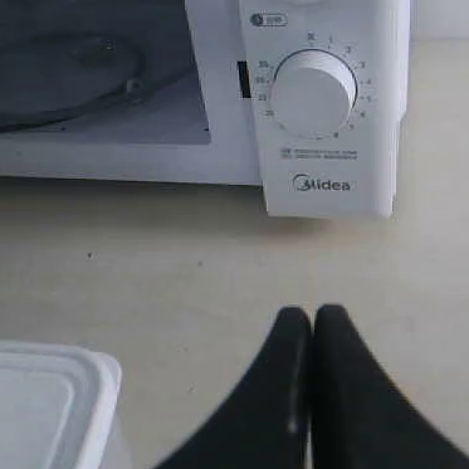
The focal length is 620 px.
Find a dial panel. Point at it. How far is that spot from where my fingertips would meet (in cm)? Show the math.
Where the fingertips would meet: at (313, 350), depth ≈ 12.0 cm
Dial panel: at (316, 96), depth ≈ 32.3 cm
Ahead = object depth - fingertip depth = 32.3 - 12.0 = 20.3 cm
Right of the fingertips ≈ 0.0 cm
Down from the fingertips ≈ -7.9 cm
Total distance = sqrt(ahead^2 + right^2 + down^2) = sqrt(20.3^2 + 0.0^2 + (-7.9)^2) = 21.8 cm
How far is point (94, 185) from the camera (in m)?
0.478
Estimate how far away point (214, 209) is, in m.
0.443
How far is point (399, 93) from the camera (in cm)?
35.8
